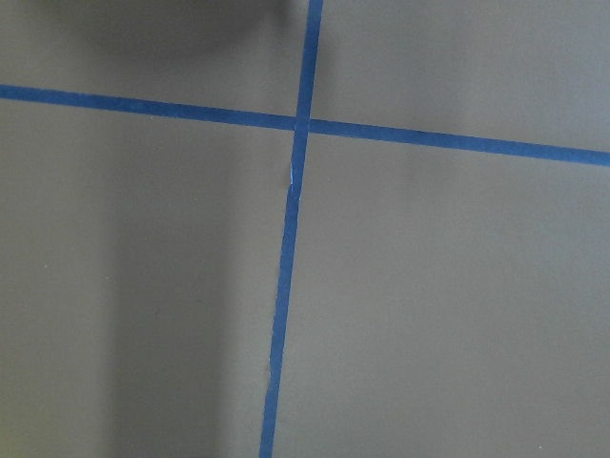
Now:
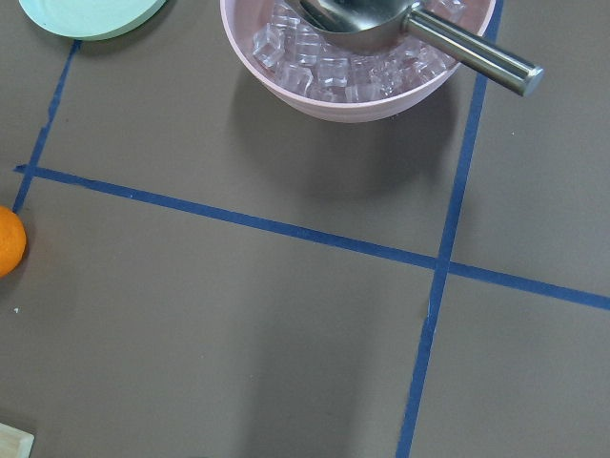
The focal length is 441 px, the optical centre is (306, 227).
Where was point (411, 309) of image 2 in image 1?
[272, 179]
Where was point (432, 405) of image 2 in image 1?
[304, 274]
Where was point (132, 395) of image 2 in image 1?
out of view
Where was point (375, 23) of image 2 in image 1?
out of view
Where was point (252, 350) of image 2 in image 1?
[101, 250]
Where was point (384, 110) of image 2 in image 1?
out of view
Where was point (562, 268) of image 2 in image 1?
[429, 112]
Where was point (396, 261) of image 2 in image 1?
[249, 127]
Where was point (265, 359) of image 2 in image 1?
[118, 257]
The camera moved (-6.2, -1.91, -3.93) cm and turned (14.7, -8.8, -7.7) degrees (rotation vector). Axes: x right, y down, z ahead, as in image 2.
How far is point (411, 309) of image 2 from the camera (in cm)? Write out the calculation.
Match in image 1: (272, 179)
Lens distortion: small
Corrected for the turn = (272, 179) rotated by (-14.7, 8.8, 7.7) degrees = (339, 293)
Disparity in x = 339 - 411 = -72 px
Pixels from centre = 339 - 306 = 33 px
Depth = (focal length * move right - pixels from centre * move ahead) / disparity = (441 * (-6.2) - 33 * (-3.93)) / (-72) = (-2734.2 - (-129.69)) / (-72) = -2604.51 / (-72) = 36.2 cm
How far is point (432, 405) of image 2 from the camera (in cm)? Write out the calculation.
Match in image 1: (304, 274)
Lens distortion: small
Corrected for the turn = (304, 274) rotated by (-14.7, 8.8, 7.7) degrees = (360, 399)
Disparity in x = 360 - 432 = -72 px
Pixels from centre = 360 - 306 = 54 px
Depth = (focal length * move right - pixels from centre * move ahead) / disparity = (441 * (-6.2) - 54 * (-3.93)) / (-72) = (-2734.2 - (-212.22)) / (-72) = -2521.98 / (-72) = 35.0 cm
